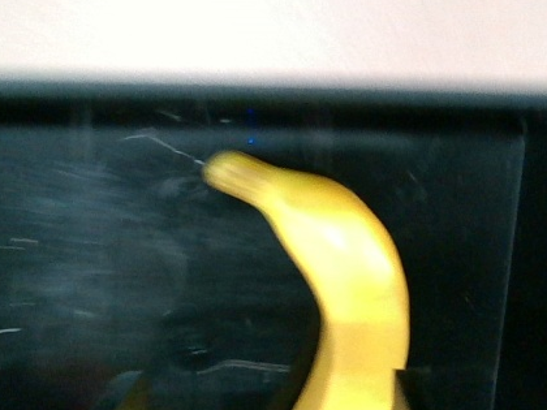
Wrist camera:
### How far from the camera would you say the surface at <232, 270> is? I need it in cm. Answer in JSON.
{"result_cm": 23.1}

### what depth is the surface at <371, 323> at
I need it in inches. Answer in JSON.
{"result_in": 8.0}

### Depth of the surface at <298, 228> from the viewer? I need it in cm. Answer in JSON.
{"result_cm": 20.0}

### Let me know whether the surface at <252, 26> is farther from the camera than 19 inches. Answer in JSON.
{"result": false}

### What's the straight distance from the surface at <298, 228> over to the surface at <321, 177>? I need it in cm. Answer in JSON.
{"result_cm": 3.2}

